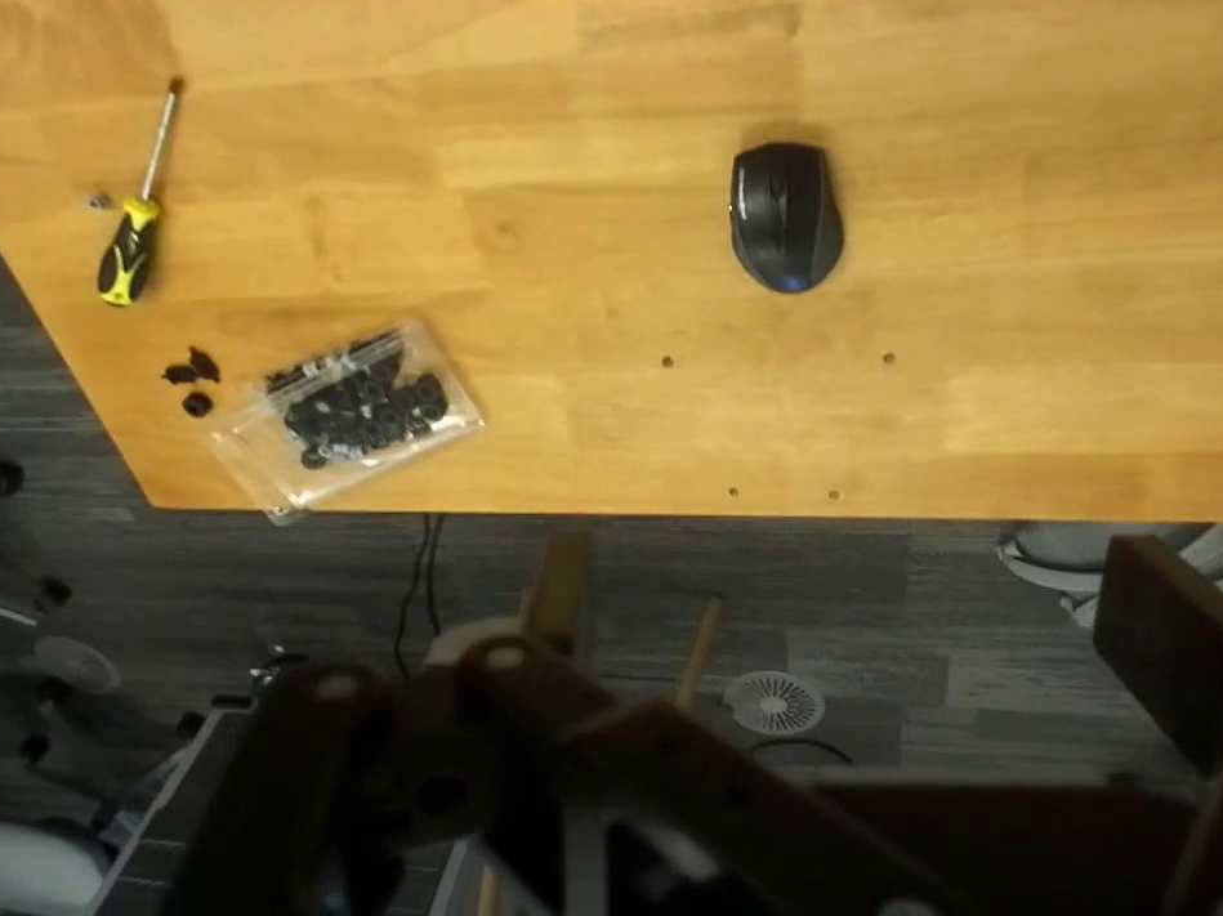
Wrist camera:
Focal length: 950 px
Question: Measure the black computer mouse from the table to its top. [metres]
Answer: 0.029 meters

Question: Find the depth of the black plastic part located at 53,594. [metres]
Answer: 2.166 meters

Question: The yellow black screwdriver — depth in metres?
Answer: 0.703 meters

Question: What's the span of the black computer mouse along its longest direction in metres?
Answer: 0.096 meters

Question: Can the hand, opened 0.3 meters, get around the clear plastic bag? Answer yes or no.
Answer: yes

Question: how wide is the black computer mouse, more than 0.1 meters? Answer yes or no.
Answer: no

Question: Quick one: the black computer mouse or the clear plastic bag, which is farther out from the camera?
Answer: the clear plastic bag

